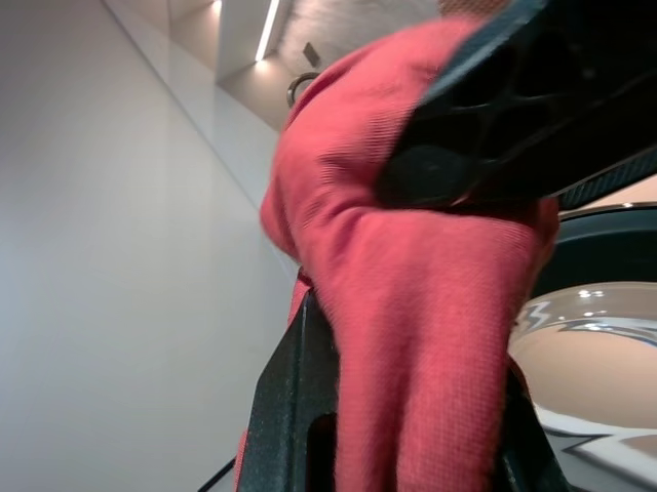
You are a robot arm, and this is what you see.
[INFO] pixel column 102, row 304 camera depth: 1.49 m
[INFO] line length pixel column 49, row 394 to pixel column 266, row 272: 0.90 m
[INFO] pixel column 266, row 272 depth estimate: 1.73 m
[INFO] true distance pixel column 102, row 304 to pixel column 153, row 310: 0.18 m
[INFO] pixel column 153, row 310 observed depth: 1.56 m
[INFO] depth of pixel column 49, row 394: 1.43 m
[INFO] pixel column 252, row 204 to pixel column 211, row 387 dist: 0.78 m
